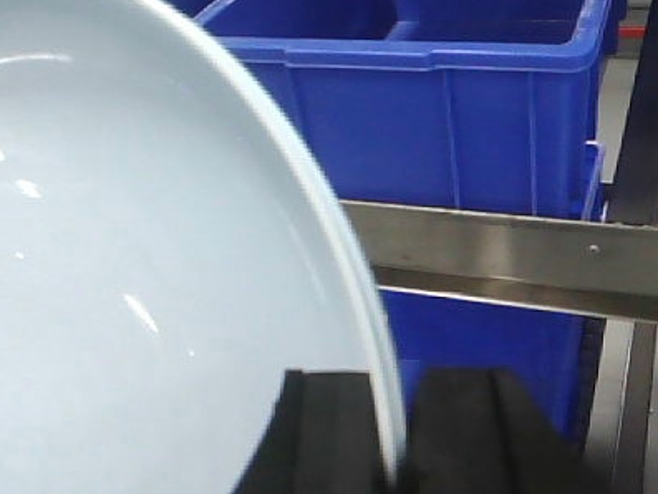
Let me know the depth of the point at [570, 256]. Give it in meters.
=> 0.684
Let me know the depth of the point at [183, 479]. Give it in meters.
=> 0.166
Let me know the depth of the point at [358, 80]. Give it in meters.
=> 0.667
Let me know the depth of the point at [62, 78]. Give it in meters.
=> 0.169
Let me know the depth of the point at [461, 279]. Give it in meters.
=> 0.749
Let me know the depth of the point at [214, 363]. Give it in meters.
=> 0.163
